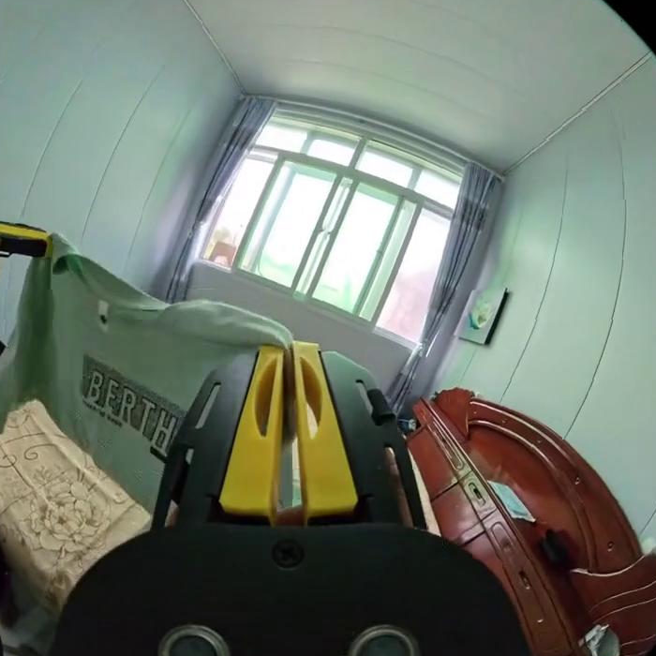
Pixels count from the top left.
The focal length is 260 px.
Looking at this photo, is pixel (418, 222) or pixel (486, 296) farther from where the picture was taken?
Pixel (418, 222).
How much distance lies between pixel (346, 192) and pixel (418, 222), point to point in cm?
76 centimeters.
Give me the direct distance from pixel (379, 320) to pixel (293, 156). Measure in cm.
190 centimeters.
